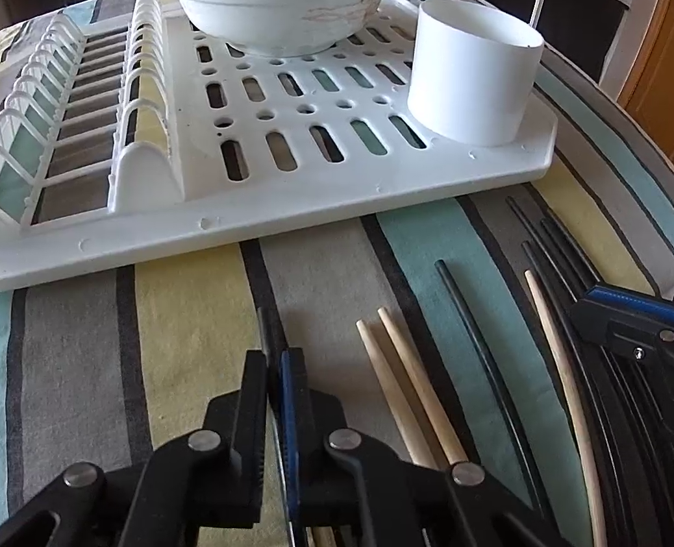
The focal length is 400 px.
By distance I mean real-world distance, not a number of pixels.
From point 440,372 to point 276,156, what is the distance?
0.392ft

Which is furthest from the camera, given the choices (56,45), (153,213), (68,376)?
(56,45)

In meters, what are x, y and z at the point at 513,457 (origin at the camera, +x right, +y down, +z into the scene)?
(0.065, 0.064, 0.121)

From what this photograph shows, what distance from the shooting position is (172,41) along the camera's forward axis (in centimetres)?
24.9

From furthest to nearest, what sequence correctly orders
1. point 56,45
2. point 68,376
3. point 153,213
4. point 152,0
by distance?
point 152,0 > point 56,45 > point 153,213 > point 68,376

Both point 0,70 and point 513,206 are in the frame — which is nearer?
point 513,206

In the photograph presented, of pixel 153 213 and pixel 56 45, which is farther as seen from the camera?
pixel 56 45

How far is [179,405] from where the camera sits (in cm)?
11.9

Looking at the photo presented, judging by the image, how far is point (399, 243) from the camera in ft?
0.549

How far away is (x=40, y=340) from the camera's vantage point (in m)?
0.121

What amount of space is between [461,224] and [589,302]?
69 millimetres

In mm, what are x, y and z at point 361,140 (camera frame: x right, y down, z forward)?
(13, -66, 192)

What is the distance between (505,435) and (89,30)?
417mm

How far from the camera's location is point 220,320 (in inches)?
5.44

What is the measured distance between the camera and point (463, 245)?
0.171m

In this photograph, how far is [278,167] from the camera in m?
0.176

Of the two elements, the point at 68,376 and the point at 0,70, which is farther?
the point at 0,70

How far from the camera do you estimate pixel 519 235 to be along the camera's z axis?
180mm

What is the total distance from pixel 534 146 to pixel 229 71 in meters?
0.191

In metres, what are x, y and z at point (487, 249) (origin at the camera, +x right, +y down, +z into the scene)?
(0.068, -0.010, 0.172)

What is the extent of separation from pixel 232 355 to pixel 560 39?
1945mm

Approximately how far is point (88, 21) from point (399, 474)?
17.98 inches

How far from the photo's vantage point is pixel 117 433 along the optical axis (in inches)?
4.31
